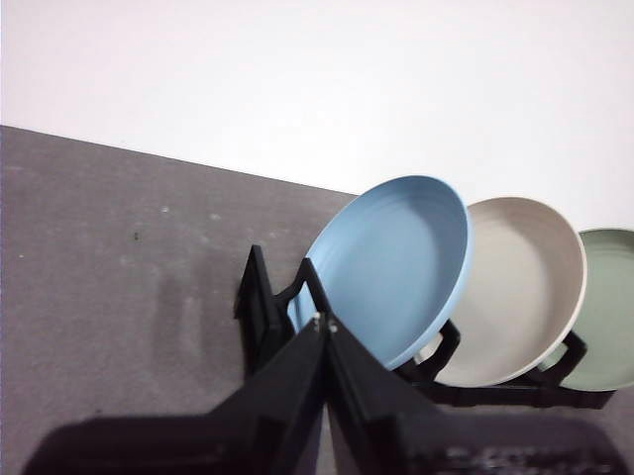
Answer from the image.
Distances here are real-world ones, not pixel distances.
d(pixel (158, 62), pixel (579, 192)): 91.6cm.
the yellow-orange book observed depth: Not in this picture.
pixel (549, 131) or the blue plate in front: The blue plate.
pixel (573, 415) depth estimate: 47.1cm.
